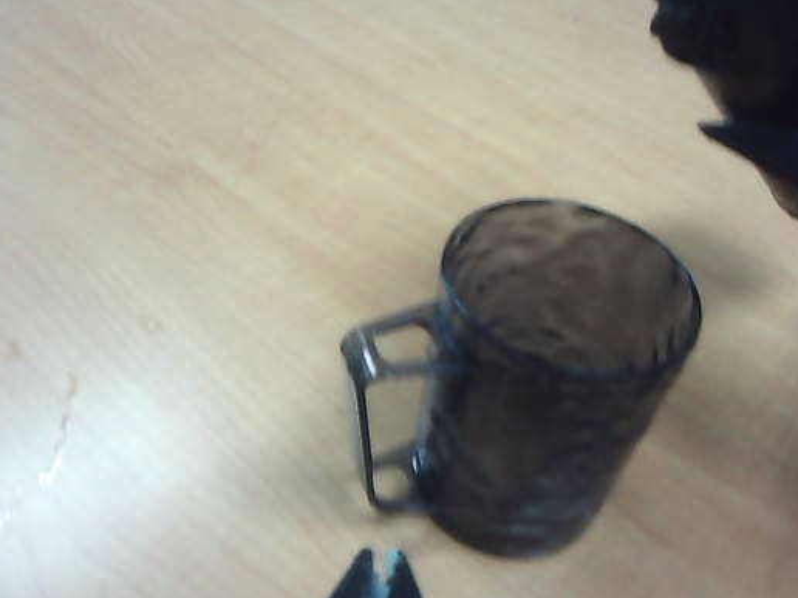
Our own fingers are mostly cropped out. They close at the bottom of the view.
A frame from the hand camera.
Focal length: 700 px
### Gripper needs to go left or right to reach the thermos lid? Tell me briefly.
That's right.

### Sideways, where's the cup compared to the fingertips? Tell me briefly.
Something like 1.4 inches to the right.

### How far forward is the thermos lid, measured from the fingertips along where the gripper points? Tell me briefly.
4.4 inches from the fingertips.

